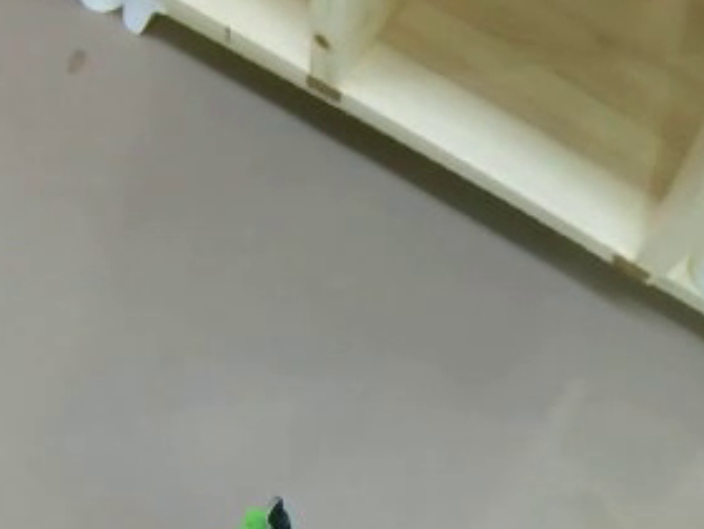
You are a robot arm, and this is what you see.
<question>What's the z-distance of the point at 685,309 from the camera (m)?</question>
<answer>0.521 m</answer>
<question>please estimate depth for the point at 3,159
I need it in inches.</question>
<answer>21.0 in</answer>
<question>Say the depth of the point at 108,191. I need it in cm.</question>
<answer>53.0 cm</answer>
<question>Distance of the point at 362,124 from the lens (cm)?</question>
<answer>55.1 cm</answer>
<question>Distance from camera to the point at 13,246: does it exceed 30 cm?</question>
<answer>Yes</answer>
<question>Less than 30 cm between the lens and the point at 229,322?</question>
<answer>No</answer>
